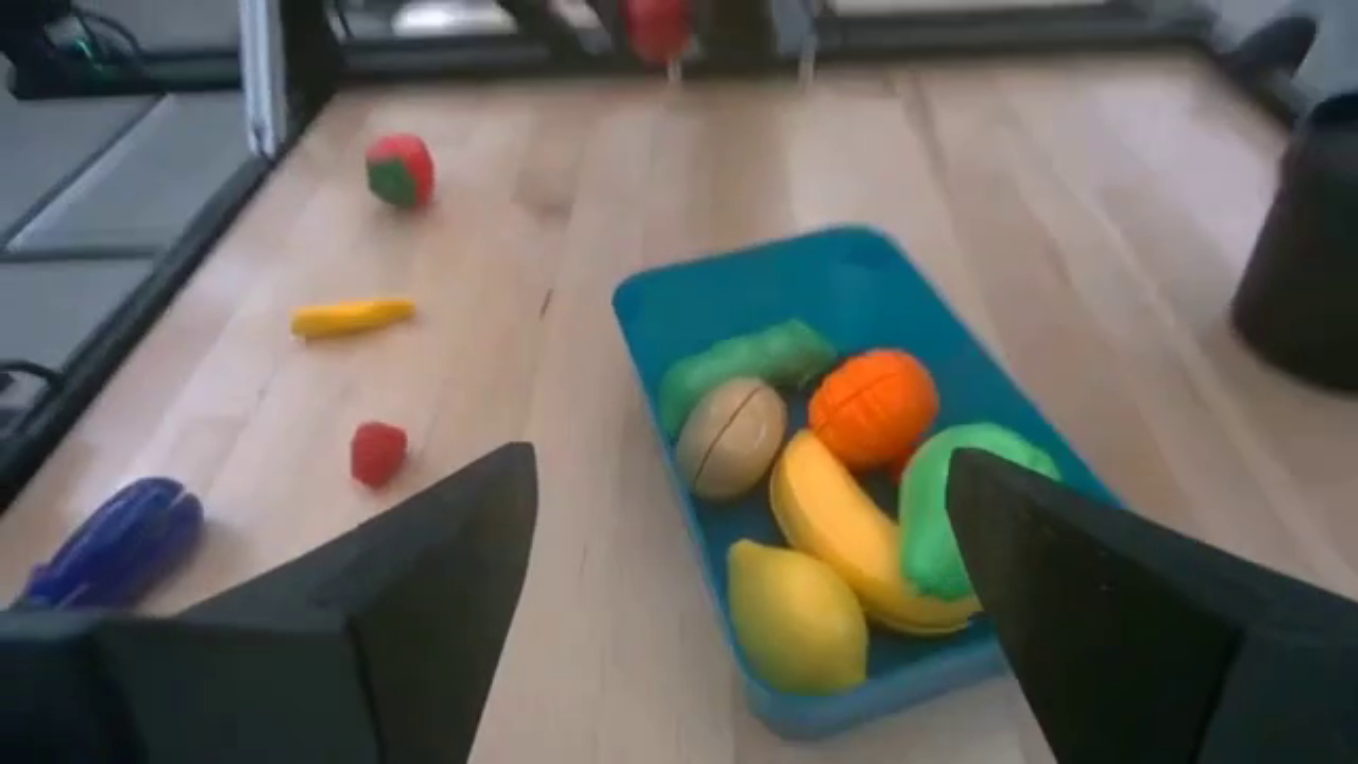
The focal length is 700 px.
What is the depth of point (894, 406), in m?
0.27
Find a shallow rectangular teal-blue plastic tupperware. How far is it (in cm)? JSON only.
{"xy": [832, 276], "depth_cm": 32.3}
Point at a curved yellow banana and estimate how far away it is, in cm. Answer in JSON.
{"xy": [837, 527], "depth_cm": 25.4}
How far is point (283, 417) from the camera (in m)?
0.35
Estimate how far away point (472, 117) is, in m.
0.57
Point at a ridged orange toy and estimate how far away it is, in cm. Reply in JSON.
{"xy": [875, 402], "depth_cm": 27.5}
